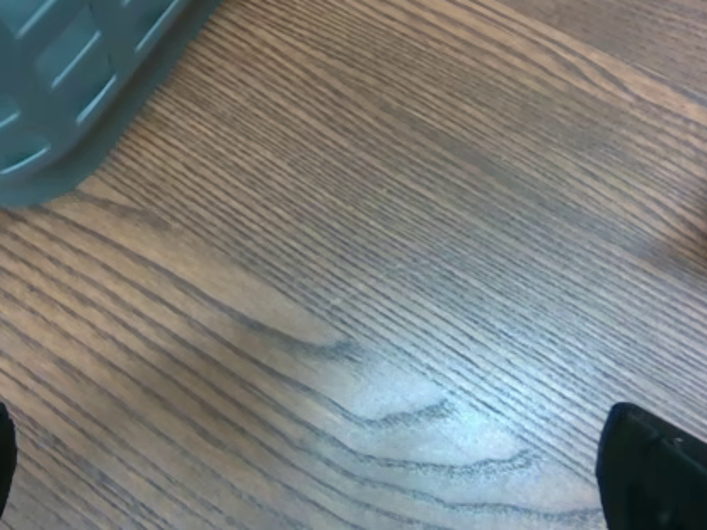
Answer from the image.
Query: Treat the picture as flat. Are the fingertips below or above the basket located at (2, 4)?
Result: Below.
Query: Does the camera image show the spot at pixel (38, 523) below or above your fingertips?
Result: Below.
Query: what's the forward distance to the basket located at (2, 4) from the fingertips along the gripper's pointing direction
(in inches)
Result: About 2.3 inches.
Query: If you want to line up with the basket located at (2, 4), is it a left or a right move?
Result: Left.
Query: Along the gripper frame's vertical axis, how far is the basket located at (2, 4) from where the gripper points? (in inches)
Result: 2.6 inches up.
